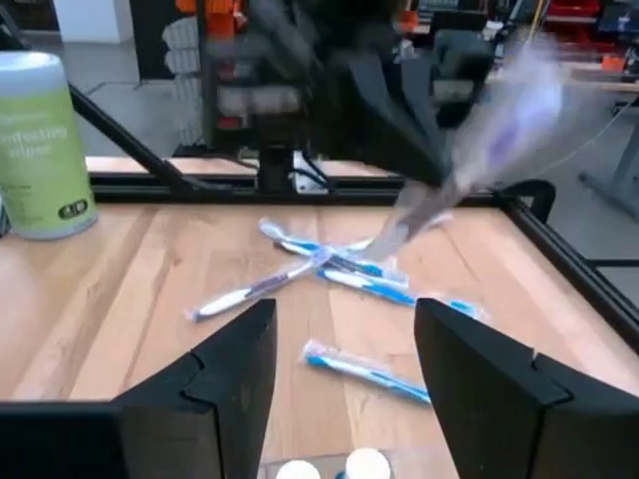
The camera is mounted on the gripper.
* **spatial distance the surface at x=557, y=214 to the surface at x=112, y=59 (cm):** 493
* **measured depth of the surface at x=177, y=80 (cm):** 252
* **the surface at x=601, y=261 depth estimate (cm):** 213
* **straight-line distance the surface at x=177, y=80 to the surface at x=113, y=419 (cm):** 279
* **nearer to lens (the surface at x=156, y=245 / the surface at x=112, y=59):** surface at x=156, y=245
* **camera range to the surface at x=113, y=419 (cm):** 3
